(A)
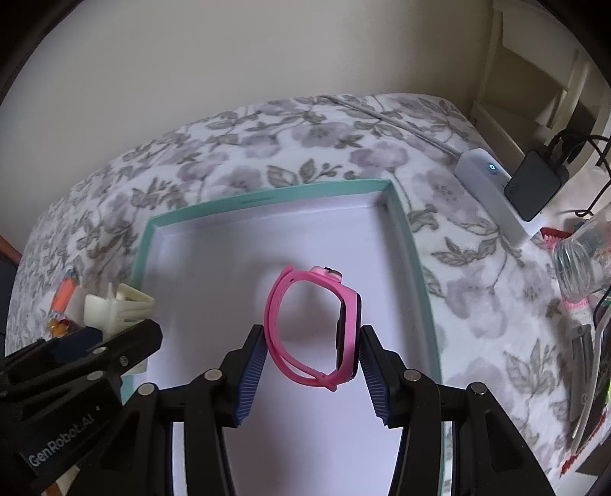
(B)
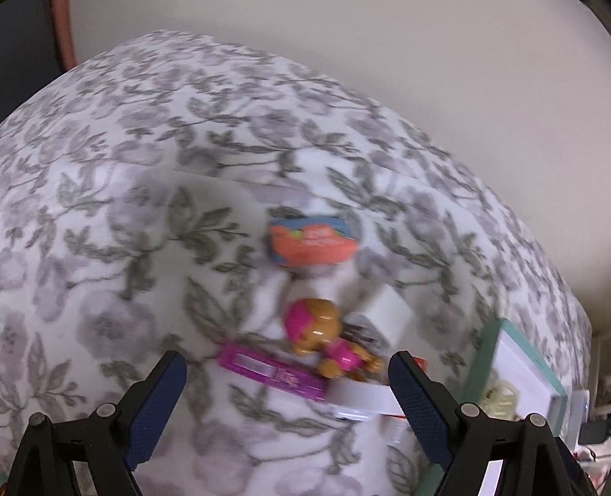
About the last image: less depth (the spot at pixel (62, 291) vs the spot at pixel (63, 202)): the spot at pixel (62, 291)
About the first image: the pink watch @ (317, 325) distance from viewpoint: 0.162 meters
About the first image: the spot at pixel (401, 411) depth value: 0.062 meters
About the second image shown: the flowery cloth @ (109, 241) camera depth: 0.194 meters
